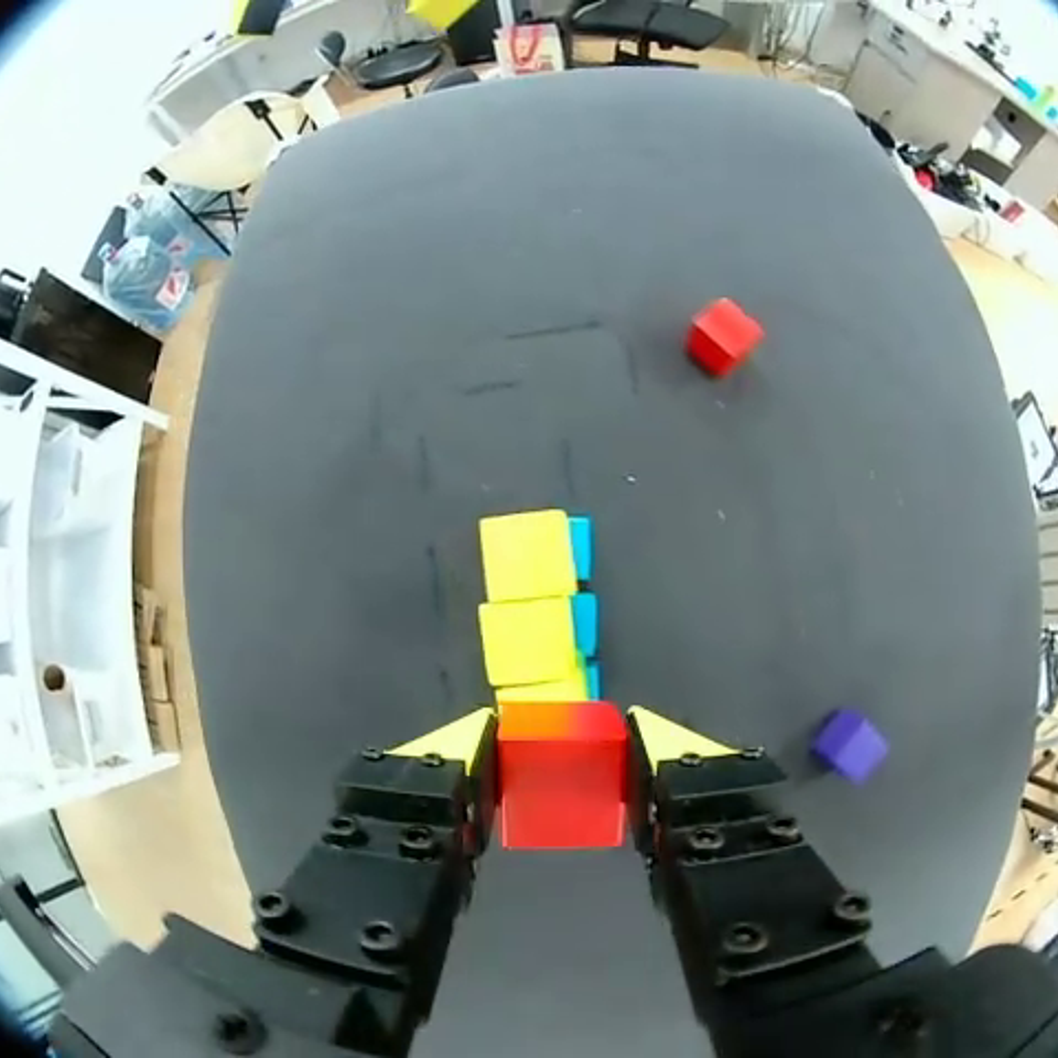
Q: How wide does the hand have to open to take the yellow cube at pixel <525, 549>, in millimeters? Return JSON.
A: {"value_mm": 32}
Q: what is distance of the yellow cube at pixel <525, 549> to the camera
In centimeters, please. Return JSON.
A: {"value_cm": 16.6}
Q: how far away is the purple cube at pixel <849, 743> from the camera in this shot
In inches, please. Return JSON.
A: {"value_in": 7.9}
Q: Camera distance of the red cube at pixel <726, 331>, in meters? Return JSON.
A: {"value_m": 0.228}
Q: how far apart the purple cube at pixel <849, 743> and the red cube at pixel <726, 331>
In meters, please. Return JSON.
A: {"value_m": 0.239}
